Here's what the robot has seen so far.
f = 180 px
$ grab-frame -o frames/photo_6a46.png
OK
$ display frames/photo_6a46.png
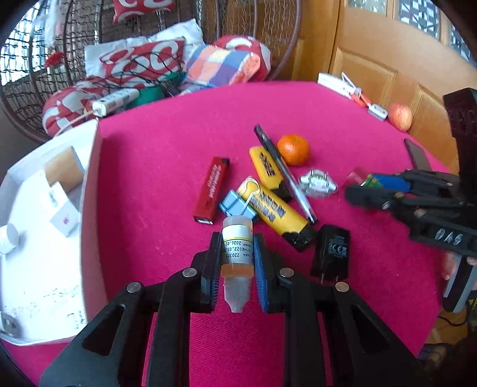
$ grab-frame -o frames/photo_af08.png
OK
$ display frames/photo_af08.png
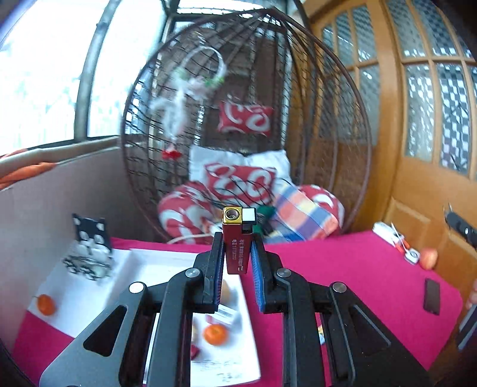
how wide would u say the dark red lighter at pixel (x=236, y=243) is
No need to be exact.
17 mm
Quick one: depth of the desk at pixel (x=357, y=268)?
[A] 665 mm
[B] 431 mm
[B]
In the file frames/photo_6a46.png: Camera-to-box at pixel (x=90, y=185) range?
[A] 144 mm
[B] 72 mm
[A]
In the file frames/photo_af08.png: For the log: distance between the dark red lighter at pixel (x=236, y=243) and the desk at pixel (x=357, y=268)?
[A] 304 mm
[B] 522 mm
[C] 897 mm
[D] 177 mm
[B]
